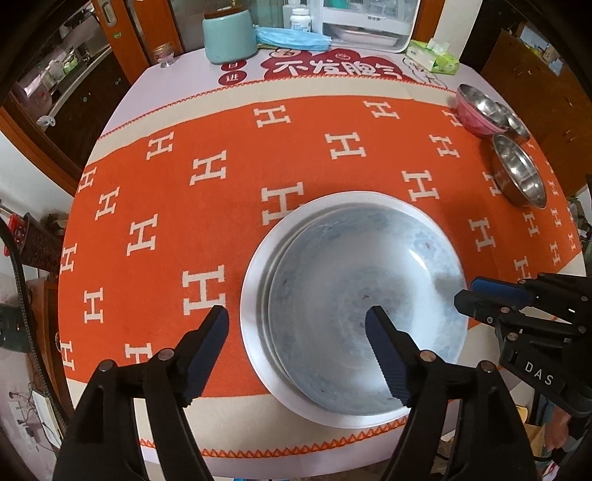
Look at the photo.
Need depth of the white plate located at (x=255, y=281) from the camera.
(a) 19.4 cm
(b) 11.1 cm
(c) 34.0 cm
(a) 19.4 cm
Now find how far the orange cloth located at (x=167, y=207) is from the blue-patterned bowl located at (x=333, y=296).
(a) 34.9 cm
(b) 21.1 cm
(b) 21.1 cm
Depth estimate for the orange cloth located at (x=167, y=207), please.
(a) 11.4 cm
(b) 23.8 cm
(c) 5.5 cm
(b) 23.8 cm
